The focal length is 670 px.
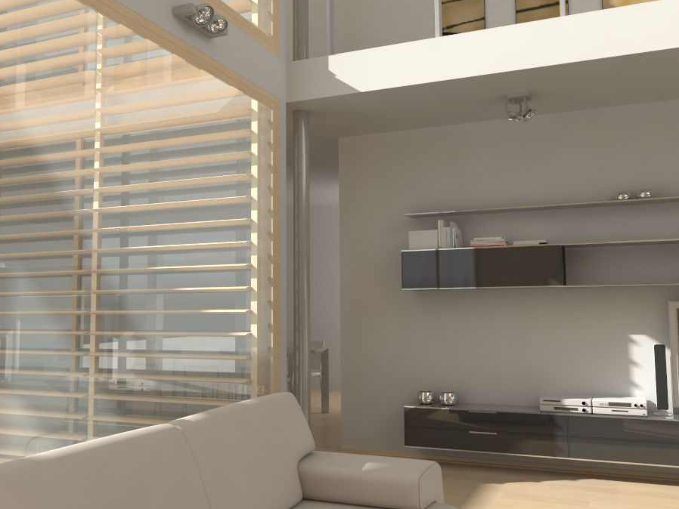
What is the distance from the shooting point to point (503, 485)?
4599 mm

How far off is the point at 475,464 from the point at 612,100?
291 cm

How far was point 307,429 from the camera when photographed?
2.97 meters

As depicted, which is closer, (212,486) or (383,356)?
(212,486)

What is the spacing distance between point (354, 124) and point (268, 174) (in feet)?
3.89

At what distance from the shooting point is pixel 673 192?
4816mm

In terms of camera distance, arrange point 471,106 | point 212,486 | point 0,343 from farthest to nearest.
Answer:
point 471,106 > point 0,343 > point 212,486

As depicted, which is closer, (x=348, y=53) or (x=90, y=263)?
(x=90, y=263)

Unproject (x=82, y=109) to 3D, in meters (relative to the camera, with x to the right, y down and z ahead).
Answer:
(-1.15, -0.64, 2.97)

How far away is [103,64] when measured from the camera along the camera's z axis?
3.11 meters

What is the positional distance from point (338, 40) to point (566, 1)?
6.32 feet

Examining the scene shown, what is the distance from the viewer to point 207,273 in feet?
12.6

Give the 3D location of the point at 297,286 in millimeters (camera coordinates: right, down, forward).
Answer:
(-307, 235, 4911)

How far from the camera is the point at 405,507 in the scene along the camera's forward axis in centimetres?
262

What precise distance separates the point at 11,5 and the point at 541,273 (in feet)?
12.1

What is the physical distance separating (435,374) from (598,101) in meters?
2.42

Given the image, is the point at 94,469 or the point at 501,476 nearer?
the point at 94,469

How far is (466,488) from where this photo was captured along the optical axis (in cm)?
451

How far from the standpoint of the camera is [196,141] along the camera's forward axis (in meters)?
3.79

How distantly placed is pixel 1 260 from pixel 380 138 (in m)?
3.70

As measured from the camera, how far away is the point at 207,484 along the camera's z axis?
222 cm

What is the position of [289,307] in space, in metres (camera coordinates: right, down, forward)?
(-0.75, 0.81, 10.17)

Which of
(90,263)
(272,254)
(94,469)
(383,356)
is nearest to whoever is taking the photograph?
(94,469)
